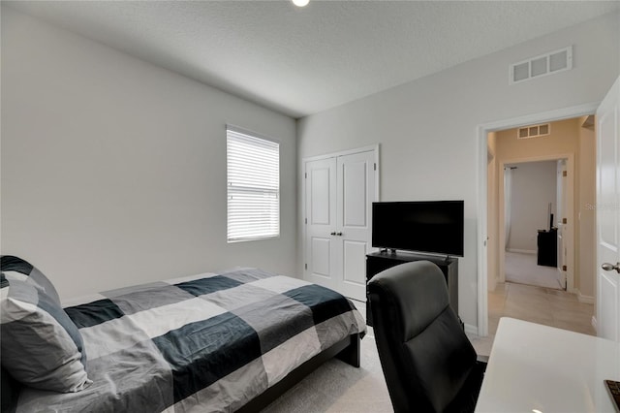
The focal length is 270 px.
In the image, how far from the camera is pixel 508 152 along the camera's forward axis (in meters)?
4.55

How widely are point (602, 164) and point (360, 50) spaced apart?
217 cm

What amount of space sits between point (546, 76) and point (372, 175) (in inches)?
74.6

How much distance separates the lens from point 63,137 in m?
2.31

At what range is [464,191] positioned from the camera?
9.39 feet

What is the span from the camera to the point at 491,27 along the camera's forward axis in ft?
7.56

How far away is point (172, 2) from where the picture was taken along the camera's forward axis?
2.01 m

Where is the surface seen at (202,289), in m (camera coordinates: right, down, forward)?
(-0.90, 0.69, 2.27)

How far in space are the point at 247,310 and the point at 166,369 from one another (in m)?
0.65

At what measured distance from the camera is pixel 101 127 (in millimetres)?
2506

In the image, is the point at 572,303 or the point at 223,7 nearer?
the point at 223,7

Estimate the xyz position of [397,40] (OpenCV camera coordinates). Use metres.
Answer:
(0.80, -1.51, 2.46)

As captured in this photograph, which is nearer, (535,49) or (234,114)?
(535,49)

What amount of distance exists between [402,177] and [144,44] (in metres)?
3.01

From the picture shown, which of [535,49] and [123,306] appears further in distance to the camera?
[535,49]

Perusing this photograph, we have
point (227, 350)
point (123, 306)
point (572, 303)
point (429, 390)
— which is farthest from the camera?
point (572, 303)

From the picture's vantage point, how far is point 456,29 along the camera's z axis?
2.32 metres

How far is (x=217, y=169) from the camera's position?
3420 millimetres

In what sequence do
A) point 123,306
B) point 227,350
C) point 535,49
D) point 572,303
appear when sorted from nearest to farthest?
point 227,350 < point 123,306 < point 535,49 < point 572,303

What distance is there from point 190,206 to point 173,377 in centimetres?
225

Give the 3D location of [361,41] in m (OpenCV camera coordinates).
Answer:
(0.47, -1.51, 2.48)

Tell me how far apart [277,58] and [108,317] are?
2.60 m

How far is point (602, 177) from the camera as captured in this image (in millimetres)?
2055
